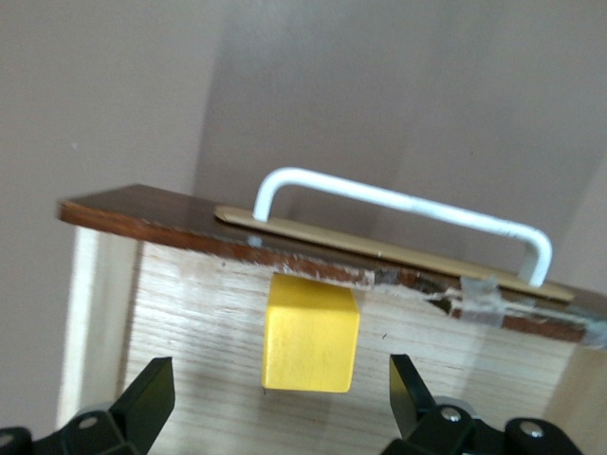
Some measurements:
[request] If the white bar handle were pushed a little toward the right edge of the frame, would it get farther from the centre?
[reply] yes
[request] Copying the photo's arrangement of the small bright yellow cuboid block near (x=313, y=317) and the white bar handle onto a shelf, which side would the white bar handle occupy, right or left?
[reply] right
